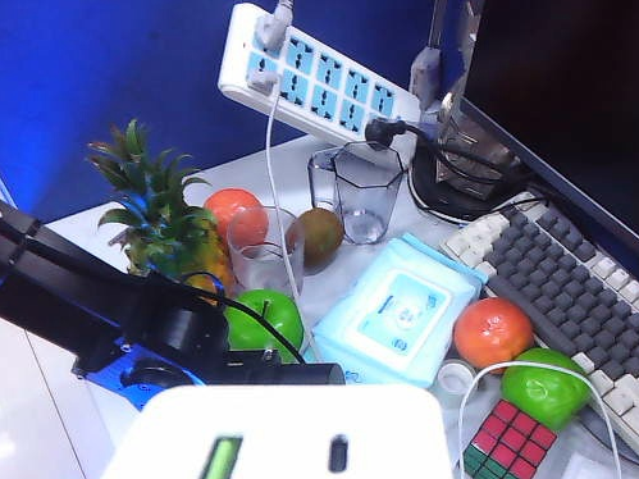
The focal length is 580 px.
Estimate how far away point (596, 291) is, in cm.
63.1
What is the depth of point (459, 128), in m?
0.697
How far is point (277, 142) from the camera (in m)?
0.826
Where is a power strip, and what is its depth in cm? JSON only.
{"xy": [322, 76], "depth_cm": 68.6}
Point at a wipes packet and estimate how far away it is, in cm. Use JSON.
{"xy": [384, 313], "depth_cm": 60.6}
